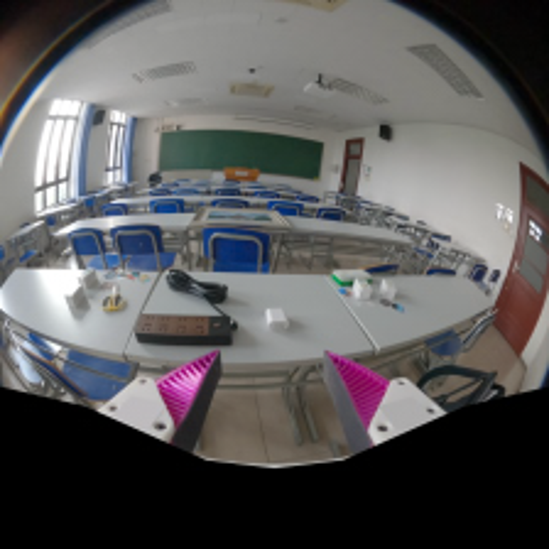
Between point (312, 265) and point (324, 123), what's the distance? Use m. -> 5.529 m
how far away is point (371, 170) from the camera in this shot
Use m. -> 4.969 m
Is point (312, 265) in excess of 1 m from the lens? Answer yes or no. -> Yes
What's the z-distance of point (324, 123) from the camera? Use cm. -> 545.9 cm
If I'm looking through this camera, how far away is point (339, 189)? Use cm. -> 662.6 cm
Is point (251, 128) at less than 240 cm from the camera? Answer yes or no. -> No
